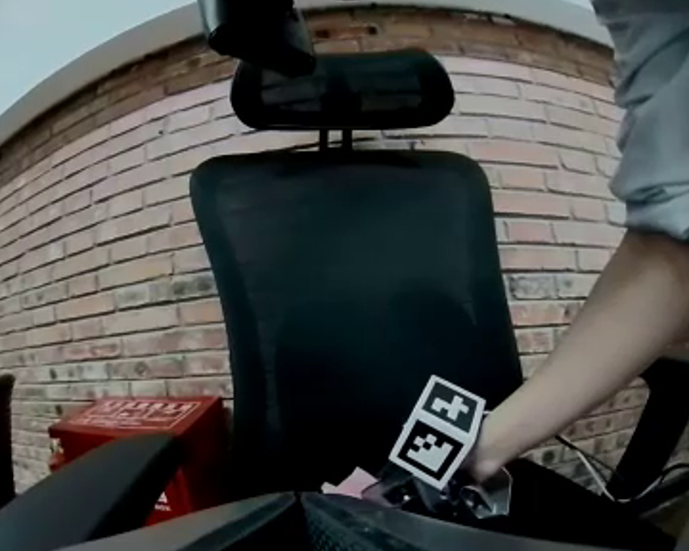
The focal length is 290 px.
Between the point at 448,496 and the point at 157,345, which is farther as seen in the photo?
the point at 157,345

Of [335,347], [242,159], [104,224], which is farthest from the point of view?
[104,224]

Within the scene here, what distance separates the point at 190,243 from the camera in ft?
1.899

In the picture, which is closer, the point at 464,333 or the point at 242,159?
the point at 464,333

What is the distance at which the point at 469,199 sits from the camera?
0.511 m

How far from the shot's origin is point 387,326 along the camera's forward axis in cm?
39.5

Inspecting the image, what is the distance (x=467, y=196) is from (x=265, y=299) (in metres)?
0.390

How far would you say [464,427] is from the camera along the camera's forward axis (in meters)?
0.228

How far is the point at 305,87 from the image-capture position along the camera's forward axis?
441 millimetres

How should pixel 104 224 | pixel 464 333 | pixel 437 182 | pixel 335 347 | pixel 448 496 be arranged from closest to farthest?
pixel 448 496 → pixel 335 347 → pixel 464 333 → pixel 437 182 → pixel 104 224

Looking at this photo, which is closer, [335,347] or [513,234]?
[335,347]

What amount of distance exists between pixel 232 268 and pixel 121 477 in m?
0.304

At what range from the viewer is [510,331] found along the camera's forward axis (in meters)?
0.425

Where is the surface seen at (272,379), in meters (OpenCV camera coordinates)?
(-0.088, 0.129, 0.333)

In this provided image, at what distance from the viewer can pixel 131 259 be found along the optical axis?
22.51 inches

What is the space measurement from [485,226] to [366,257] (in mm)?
227

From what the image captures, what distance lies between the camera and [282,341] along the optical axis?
35.7cm

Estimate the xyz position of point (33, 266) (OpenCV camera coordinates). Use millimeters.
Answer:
(-883, -90, 562)

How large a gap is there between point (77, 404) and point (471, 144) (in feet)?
3.860

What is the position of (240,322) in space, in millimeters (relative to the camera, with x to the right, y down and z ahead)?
(-134, 57, 351)

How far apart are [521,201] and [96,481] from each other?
781 millimetres

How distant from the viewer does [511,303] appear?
1.914 feet

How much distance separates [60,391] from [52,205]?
0.545 metres
